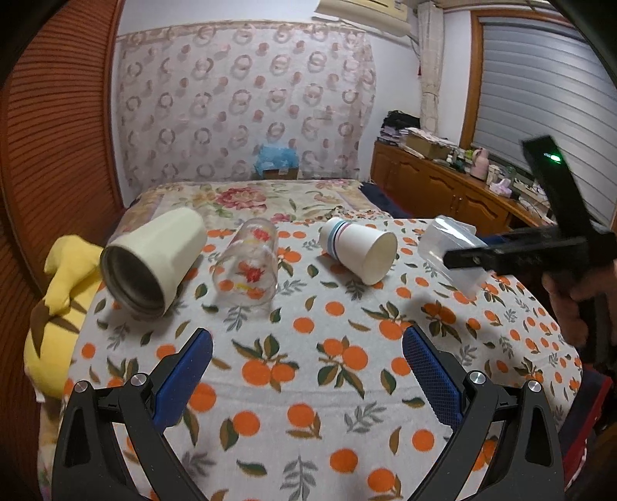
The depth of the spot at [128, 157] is 1486 millimeters.
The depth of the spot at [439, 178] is 1434 millimeters.
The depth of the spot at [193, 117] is 1524 millimeters.
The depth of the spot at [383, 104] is 1870 millimeters.
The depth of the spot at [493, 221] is 1066 millimeters.
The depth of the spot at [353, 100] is 1767 millimeters.
